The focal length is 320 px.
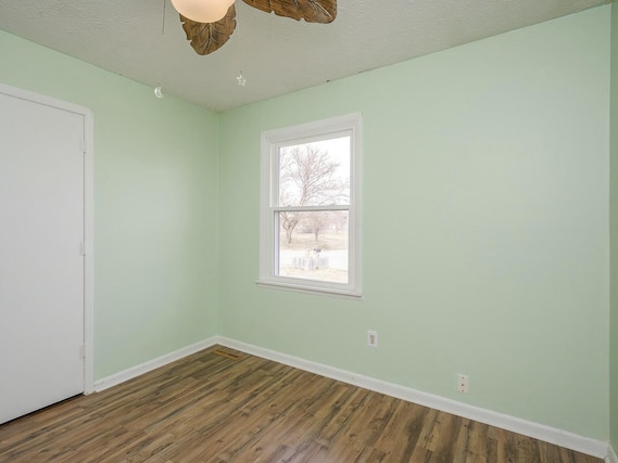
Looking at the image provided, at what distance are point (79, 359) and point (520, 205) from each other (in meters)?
3.37

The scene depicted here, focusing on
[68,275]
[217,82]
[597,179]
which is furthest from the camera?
[217,82]

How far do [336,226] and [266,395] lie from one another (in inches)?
59.9

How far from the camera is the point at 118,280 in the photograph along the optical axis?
2666mm

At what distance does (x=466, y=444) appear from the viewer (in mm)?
2005

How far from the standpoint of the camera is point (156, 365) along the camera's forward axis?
2947 mm

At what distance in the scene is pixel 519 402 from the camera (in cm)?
215

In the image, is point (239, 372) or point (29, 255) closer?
point (29, 255)

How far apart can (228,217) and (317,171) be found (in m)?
1.16

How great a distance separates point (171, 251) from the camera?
3099 millimetres

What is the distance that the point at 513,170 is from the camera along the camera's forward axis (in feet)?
7.09

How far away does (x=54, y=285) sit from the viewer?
226 centimetres

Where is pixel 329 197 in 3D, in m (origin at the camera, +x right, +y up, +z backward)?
(0.18, 0.31, -2.94)

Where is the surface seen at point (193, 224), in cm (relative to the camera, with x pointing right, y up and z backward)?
(-122, 7, -332)

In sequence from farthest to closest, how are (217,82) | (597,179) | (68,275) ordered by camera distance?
(217,82) > (68,275) > (597,179)

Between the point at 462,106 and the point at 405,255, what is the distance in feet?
3.73

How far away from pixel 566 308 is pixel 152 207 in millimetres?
3235

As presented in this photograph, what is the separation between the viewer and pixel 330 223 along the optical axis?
9.66 feet

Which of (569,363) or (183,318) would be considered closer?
(569,363)

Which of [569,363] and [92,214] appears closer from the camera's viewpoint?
[569,363]

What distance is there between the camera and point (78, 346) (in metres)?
2.39

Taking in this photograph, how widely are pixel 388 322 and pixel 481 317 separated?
0.66 meters

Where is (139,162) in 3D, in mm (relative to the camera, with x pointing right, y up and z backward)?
(-1524, 624, -2802)
